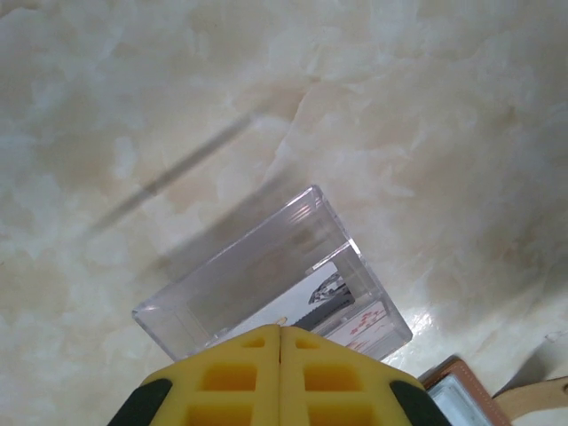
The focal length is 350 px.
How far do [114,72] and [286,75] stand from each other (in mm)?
103

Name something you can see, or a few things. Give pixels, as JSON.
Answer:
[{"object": "clear rectangular plastic tray", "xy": [239, 280]}]

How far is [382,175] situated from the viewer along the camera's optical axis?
22.2cm

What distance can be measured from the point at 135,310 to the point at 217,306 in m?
0.05

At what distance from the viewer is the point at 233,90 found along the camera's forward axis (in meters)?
0.21

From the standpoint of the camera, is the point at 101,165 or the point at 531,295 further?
the point at 531,295

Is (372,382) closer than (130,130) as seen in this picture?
Yes

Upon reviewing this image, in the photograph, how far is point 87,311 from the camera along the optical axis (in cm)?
21.8

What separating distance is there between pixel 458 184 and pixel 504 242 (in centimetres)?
5.1

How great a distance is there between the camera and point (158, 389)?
2.39 inches

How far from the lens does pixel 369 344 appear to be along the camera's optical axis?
220 mm

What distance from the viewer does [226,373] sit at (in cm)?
7.2

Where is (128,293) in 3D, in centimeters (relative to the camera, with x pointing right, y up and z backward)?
(-9.4, -4.9, -21.9)

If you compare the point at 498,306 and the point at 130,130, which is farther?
the point at 498,306

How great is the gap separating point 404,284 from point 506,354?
0.09 meters

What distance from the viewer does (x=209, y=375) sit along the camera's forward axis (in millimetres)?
70

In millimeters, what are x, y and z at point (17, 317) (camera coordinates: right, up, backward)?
(-163, -63, -216)

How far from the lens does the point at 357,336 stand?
19.9 centimetres
